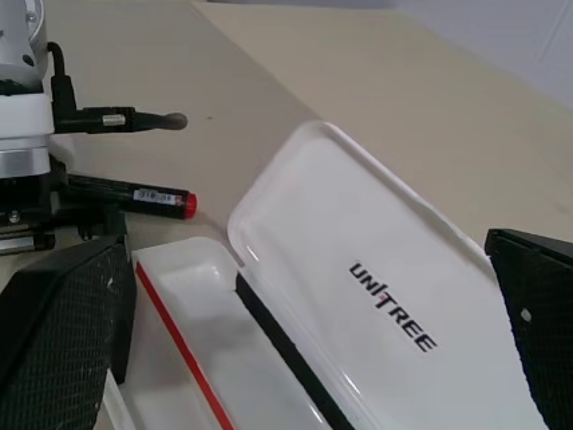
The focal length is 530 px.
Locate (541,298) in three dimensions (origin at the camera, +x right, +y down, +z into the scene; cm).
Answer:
(4.0, 1.3, 8.6)

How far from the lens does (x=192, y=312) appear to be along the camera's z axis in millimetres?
298

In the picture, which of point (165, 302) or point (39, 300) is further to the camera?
point (165, 302)

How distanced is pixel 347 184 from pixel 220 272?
10.2 centimetres

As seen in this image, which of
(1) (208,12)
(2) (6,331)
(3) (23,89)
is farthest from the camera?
(1) (208,12)

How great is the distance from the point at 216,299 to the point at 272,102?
0.980ft

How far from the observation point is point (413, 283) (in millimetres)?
247

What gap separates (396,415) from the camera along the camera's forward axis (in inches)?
9.49

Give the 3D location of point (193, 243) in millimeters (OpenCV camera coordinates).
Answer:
(-61, 18, 343)

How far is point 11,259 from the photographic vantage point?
290mm

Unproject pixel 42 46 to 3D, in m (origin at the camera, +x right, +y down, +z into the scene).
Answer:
(-0.125, -0.086, 0.264)

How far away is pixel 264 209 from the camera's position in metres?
0.302

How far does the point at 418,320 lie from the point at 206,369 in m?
0.108

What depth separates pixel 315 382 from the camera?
26.9cm

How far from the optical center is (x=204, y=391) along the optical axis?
0.258 m

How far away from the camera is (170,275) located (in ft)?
1.046

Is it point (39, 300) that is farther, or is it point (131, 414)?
point (131, 414)

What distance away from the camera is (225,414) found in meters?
0.250

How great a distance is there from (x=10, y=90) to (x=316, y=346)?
7.46 inches

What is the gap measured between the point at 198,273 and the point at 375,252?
11.7 centimetres

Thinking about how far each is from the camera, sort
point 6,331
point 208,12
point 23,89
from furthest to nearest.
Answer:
point 208,12
point 23,89
point 6,331

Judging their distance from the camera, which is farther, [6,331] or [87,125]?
[87,125]

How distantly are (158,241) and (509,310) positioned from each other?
27.4 centimetres
